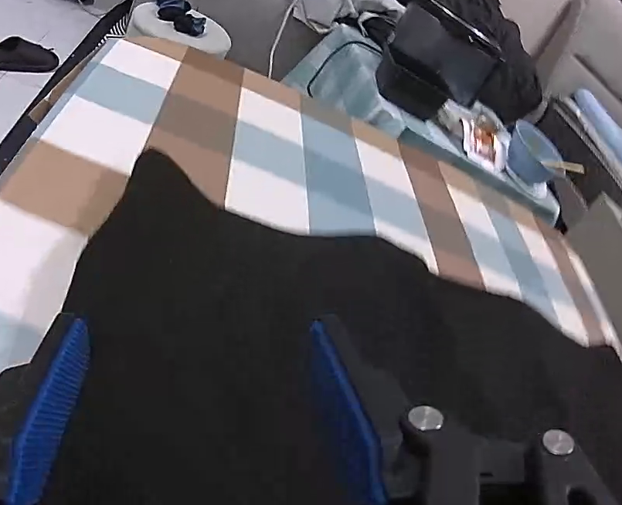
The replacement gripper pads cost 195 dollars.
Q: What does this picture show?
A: A gripper with blue pads is held over a black cloth lying on a checkered surface in a cluttered room.
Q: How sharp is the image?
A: It is a little soft, with fine details blurred.
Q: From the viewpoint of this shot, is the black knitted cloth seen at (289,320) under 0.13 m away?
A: no
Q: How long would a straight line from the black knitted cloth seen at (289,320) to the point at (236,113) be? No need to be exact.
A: 0.25 m
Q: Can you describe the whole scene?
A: A large piece of black fabric is spread over a surface with a brown, white and blue checkered pattern, and a gripper with blue ridged pads reaches in from the bottom. Behind it are a black container, a blue bowl and other clutter on a light blue-green surface. A dark shoe or slipper sits on the pale floor at the upper left.
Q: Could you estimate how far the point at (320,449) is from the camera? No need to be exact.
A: 0.26 m
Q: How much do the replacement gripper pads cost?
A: 195 dollars
